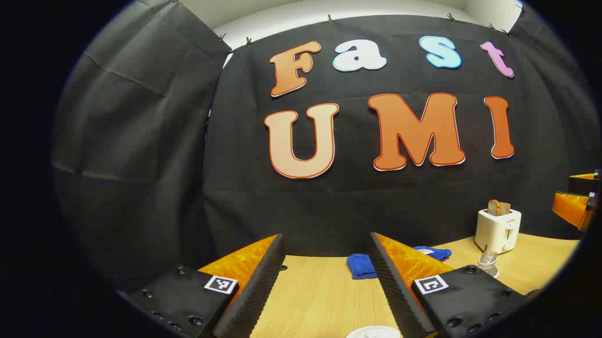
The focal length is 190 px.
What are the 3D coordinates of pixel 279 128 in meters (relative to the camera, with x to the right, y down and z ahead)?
(-0.098, -0.203, 0.800)

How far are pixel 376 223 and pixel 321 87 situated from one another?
2.270 ft

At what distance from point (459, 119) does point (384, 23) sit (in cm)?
73.7

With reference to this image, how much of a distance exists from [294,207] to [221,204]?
34.7 cm

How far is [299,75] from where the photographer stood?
31.27 inches

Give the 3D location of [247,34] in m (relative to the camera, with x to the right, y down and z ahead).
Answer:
(-0.475, -1.170, 1.033)

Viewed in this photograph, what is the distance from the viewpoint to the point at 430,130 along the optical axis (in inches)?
21.82

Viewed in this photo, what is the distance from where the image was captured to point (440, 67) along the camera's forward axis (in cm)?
52.2

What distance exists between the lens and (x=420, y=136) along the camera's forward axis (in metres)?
0.57

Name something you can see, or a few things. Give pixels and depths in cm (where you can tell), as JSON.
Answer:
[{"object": "blue cloth", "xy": [360, 266], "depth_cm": 53.6}, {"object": "wooden table", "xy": [314, 305]}]

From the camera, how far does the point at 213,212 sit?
0.79m

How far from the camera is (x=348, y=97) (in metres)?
0.69

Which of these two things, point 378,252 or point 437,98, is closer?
point 378,252

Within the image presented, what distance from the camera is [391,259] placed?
0.310ft

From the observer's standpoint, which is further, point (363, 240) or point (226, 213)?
point (226, 213)

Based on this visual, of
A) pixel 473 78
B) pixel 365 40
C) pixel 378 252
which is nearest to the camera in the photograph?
pixel 378 252

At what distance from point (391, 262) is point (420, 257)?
0.02m

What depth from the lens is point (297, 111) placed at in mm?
780
